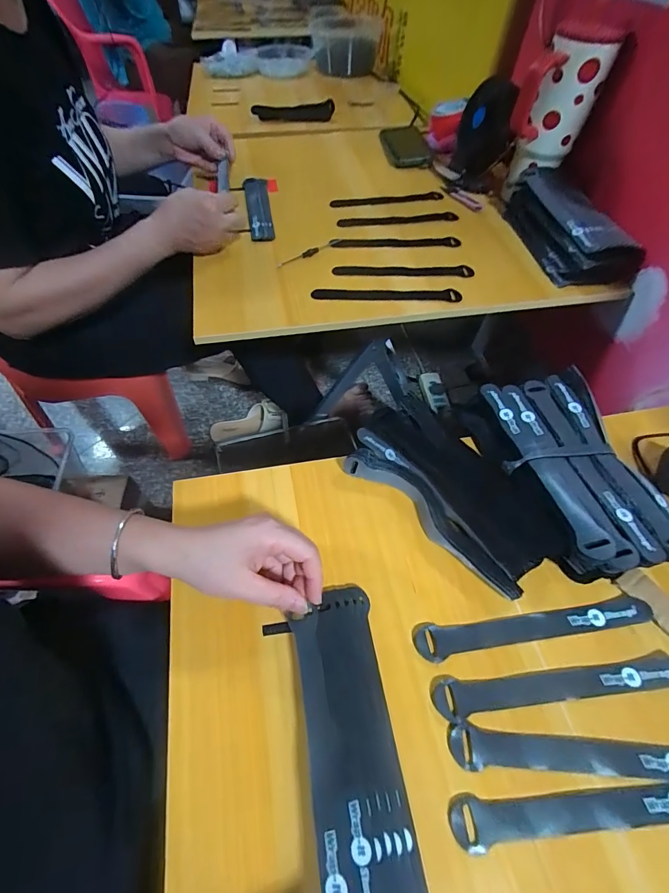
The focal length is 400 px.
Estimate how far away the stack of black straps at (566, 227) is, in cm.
62.6
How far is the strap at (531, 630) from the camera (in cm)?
33.4
